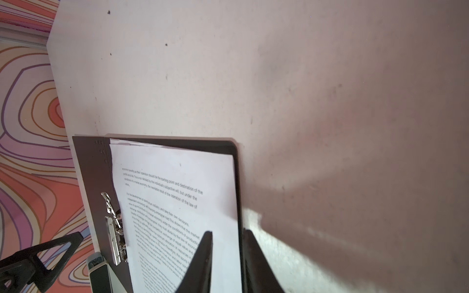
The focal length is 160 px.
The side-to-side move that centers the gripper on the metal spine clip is 164mm to the left.
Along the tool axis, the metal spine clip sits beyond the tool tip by 111mm.
